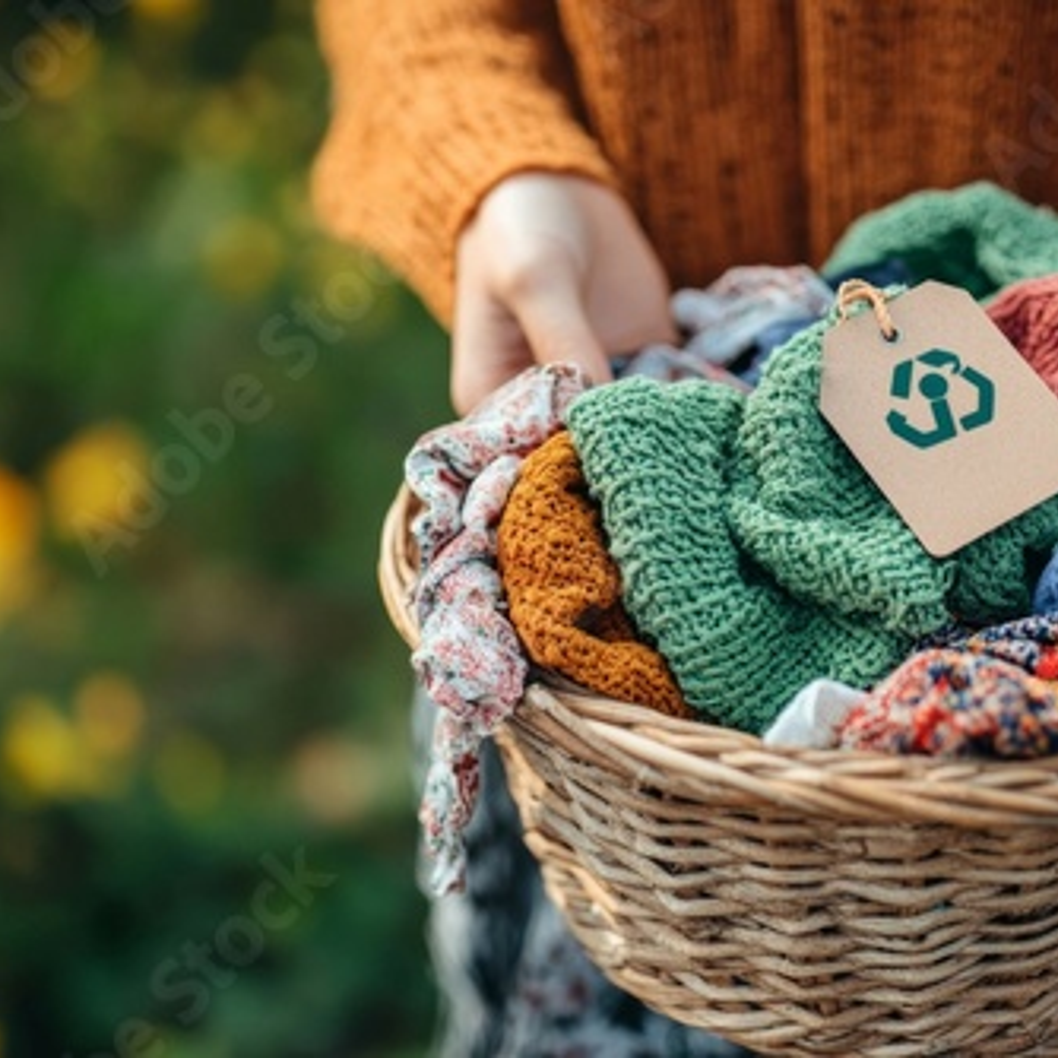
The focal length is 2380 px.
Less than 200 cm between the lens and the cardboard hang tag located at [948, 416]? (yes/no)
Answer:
yes
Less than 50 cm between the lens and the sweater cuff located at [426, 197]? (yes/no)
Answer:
no
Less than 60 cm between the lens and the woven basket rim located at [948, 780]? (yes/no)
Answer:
no
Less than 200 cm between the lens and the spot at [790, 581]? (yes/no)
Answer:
yes
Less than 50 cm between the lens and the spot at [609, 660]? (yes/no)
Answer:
no
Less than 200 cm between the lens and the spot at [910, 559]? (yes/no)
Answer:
yes
